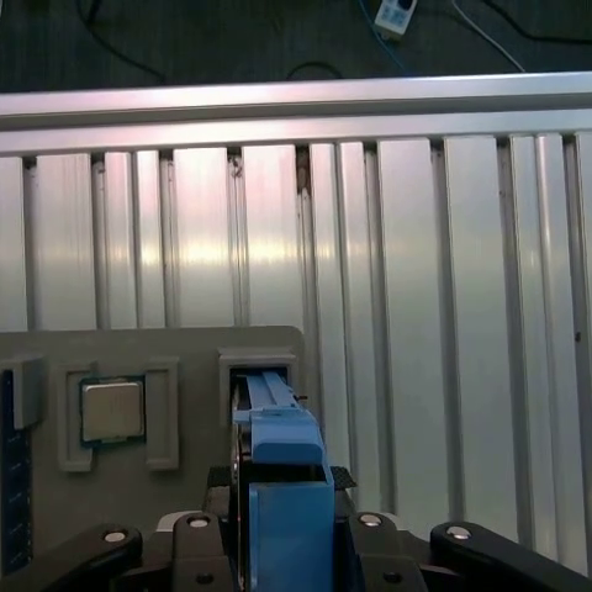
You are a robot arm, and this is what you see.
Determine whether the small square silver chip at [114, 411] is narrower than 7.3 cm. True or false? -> true
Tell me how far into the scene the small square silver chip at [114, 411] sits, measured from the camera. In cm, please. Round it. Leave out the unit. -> 26
